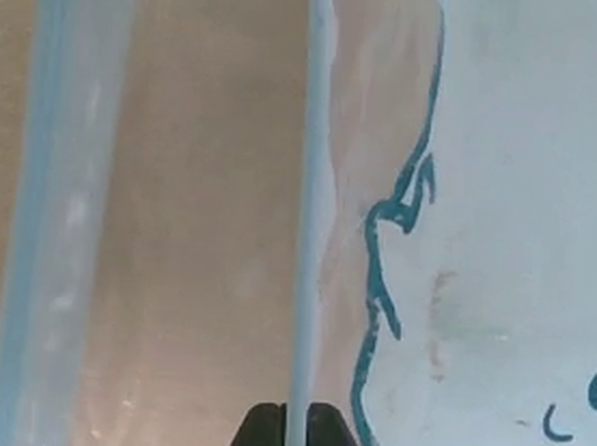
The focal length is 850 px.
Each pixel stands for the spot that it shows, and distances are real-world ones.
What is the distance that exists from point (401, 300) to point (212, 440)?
0.138 feet

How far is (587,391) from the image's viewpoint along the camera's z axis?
18.0 cm

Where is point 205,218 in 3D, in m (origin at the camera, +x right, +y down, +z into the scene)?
(-0.015, -0.001, 0.138)

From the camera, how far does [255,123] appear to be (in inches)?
5.38

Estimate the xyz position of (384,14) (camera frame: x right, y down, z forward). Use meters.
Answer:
(0.015, -0.036, 0.145)

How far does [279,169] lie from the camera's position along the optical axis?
14.0 centimetres

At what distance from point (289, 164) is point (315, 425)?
0.199ft

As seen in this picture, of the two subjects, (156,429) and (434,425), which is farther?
(434,425)

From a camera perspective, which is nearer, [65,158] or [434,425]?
[65,158]

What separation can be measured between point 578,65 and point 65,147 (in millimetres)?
98

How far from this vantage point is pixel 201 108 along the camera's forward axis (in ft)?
0.436

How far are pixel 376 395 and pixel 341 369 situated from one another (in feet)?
0.033

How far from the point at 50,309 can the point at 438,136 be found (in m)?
0.073

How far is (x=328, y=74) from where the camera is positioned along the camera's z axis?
142mm

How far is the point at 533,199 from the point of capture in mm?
164

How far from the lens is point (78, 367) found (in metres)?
0.137

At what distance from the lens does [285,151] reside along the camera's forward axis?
0.140m

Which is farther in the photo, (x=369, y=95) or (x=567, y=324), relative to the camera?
(x=567, y=324)

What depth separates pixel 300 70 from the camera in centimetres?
13.7

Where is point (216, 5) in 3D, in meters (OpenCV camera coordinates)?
(-0.013, -0.034, 0.130)
